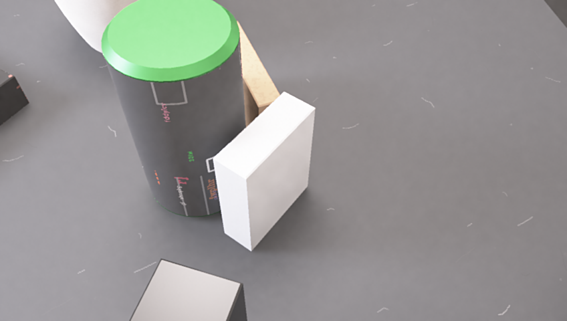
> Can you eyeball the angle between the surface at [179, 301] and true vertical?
About 90 degrees.
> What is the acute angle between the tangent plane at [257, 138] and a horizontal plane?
About 0 degrees.
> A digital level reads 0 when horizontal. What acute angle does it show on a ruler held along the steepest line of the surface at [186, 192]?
About 90 degrees.
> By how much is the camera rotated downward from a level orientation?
About 52 degrees.
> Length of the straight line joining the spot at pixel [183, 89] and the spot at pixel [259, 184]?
About 0.06m.
